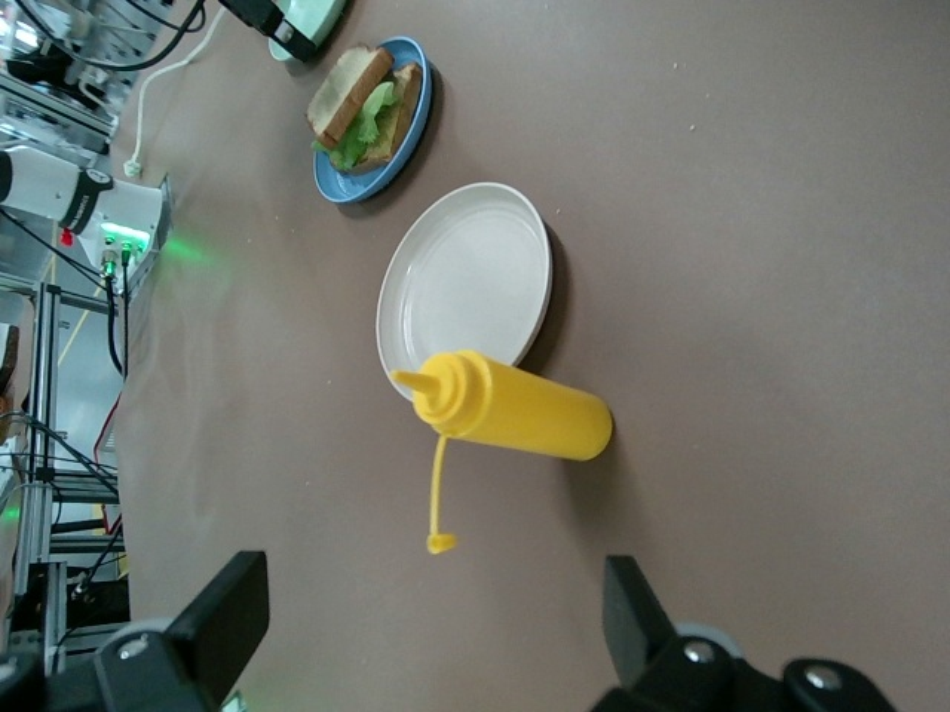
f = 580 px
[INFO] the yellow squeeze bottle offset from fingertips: 0.4 inches right, 0.9 inches up and 5.2 inches forward
